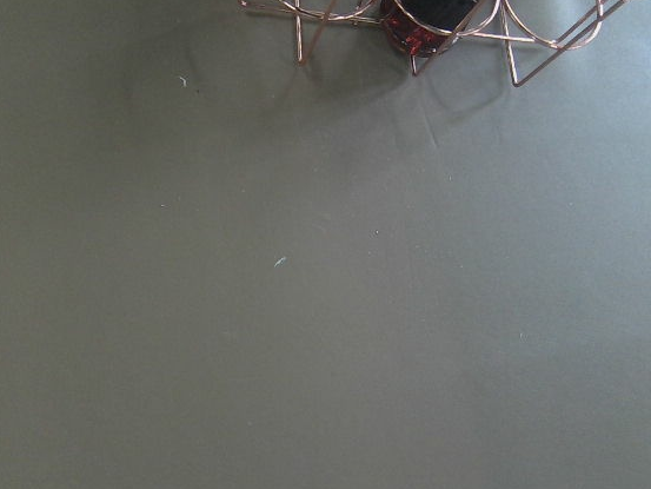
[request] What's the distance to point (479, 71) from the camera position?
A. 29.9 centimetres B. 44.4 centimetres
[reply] B.
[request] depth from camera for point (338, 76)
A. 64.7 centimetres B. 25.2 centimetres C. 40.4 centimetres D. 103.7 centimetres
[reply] C.
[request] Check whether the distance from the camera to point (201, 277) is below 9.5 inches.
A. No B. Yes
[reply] A.
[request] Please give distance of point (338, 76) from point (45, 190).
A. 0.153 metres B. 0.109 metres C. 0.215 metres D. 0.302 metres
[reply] C.
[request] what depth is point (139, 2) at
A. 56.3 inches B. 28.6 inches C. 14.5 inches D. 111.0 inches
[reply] C.
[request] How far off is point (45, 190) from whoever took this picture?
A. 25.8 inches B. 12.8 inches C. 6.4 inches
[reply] B.
